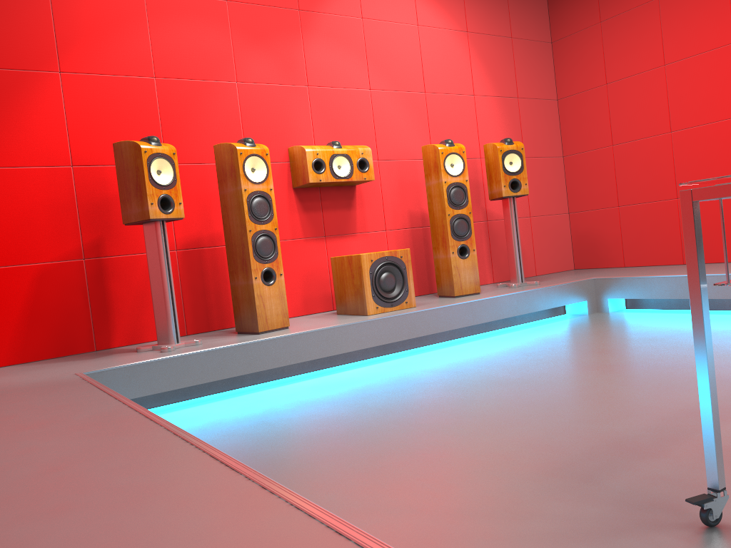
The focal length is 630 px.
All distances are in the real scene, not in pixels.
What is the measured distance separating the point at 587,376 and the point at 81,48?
3.07m

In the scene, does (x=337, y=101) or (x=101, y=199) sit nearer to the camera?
(x=101, y=199)

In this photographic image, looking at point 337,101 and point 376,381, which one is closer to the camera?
point 376,381

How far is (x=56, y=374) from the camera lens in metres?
2.71

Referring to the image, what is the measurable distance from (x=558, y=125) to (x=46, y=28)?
13.3 ft

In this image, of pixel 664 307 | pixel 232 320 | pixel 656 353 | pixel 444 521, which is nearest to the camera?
pixel 444 521

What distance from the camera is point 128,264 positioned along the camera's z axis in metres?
3.53

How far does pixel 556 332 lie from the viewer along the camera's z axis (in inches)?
153

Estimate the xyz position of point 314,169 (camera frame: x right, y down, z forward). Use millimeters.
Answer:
(-317, -649, 3926)

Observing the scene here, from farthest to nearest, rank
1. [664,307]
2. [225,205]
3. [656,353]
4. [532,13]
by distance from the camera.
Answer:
1. [532,13]
2. [664,307]
3. [225,205]
4. [656,353]

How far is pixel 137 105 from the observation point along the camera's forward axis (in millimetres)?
3579

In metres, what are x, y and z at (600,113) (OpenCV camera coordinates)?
(1.94, -1.33, 5.23)

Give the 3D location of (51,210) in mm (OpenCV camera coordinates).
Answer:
(-1649, -335, 3319)

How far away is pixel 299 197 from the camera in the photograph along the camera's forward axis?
413 cm

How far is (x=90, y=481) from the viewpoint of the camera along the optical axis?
120 cm

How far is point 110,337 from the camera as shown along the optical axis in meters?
3.46

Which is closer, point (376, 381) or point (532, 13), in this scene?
point (376, 381)

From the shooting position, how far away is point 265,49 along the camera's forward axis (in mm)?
4023

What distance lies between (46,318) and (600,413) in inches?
107

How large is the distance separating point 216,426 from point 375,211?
2300 millimetres

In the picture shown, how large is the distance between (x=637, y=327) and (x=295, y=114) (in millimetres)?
2493

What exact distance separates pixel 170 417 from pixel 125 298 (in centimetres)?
101

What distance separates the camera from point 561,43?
5.46 metres
